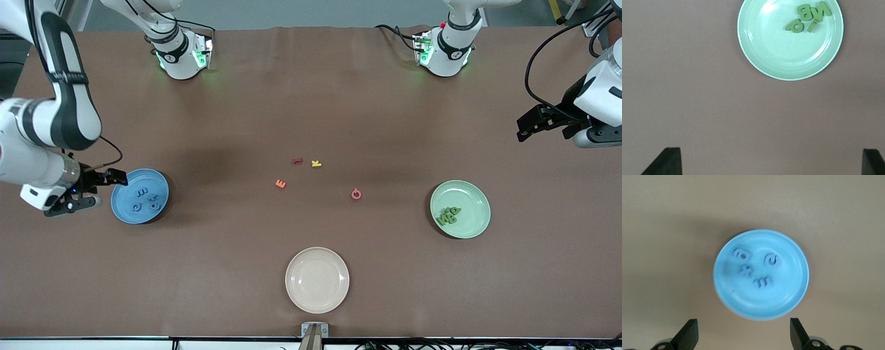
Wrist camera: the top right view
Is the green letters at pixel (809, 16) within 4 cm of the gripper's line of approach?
No

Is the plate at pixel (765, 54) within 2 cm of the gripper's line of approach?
No

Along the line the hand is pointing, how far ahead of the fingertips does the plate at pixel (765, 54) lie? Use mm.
441 mm ahead.

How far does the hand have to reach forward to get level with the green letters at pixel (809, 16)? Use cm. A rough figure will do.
43 cm from the fingertips.

